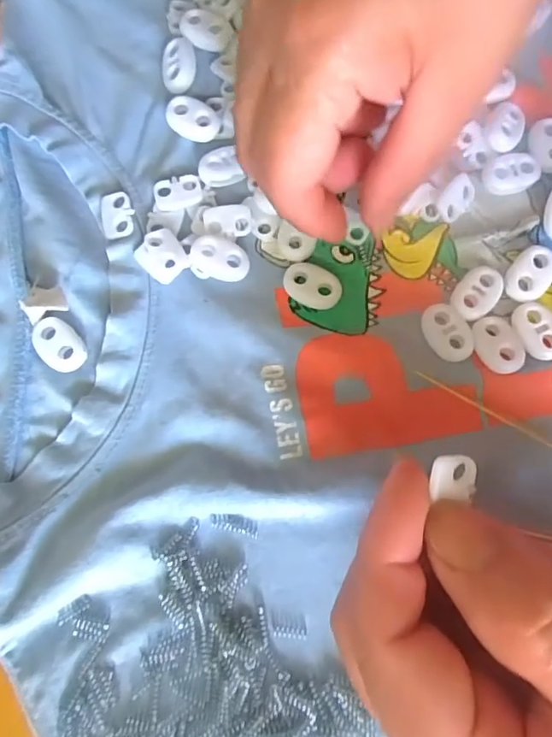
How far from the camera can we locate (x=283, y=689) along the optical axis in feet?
0.533

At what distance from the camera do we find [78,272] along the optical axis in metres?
0.193

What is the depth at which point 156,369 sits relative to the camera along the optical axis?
0.612 ft

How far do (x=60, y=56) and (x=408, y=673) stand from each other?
256 millimetres

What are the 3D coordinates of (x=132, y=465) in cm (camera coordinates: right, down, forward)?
(-5.1, 3.4, 18.0)

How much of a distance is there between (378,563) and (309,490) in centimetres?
6.0

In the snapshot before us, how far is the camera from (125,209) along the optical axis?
0.198 metres

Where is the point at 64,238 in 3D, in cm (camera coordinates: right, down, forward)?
(-8.1, -4.9, 19.4)

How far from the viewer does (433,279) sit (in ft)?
0.640

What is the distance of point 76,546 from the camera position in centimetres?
16.8

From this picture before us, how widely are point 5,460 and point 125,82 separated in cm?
15.9

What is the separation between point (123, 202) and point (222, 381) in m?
0.082

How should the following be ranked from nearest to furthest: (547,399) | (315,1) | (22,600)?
1. (315,1)
2. (22,600)
3. (547,399)

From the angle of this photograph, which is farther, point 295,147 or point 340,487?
point 340,487

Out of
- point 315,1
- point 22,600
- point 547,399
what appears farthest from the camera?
point 547,399

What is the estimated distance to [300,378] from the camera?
0.605 feet

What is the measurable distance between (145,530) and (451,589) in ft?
0.336

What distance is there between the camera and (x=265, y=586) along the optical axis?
0.173 meters

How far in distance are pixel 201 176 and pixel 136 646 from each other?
171 mm

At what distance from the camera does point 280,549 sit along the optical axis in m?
0.175

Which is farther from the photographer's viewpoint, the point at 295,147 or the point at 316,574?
the point at 316,574

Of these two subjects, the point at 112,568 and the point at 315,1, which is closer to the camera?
the point at 315,1

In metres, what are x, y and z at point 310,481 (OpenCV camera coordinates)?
(0.012, 0.039, 0.173)
